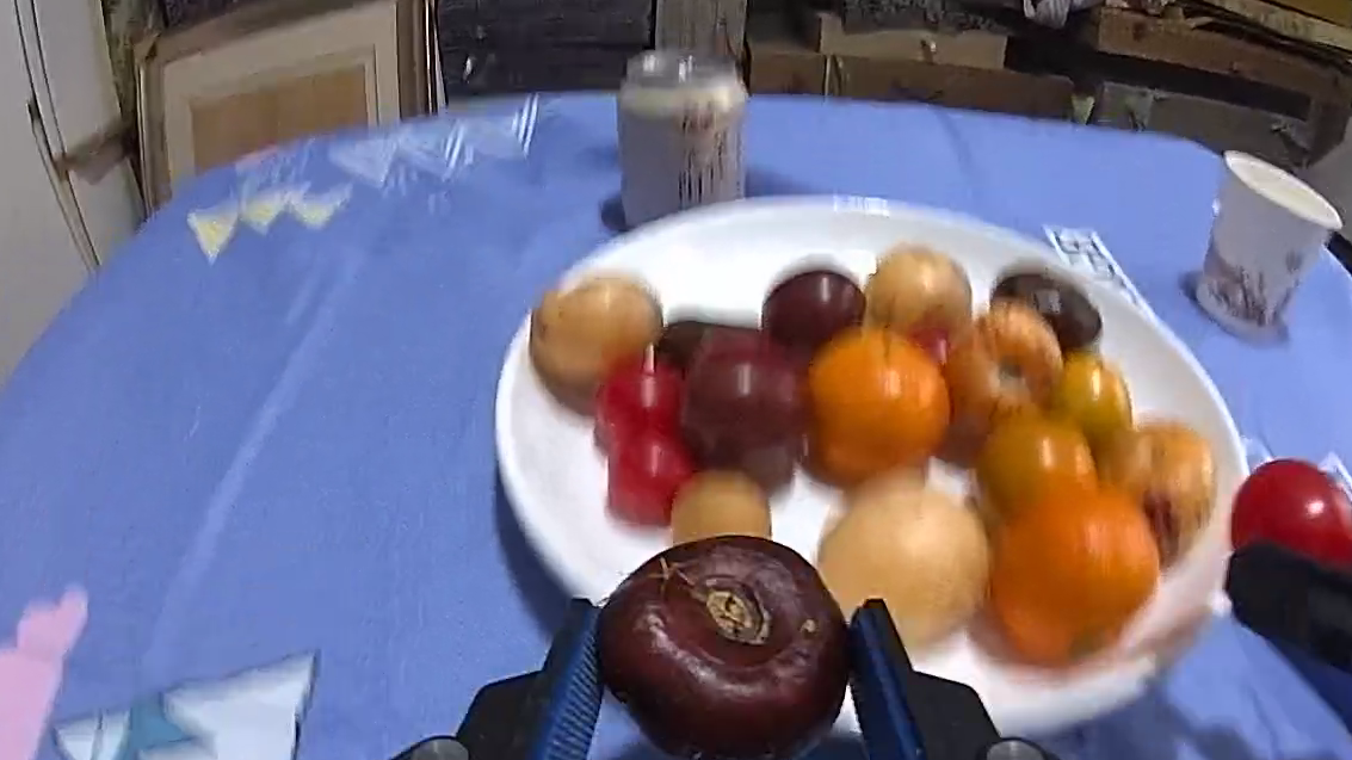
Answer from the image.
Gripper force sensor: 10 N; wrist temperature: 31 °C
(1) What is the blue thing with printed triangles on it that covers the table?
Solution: It is a tablecloth.
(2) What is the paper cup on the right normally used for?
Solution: Holding drinks
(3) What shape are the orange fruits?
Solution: Round, like balls
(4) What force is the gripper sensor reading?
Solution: The gripper force sensor reads 10 N.
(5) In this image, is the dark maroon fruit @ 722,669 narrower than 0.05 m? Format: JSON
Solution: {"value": true}
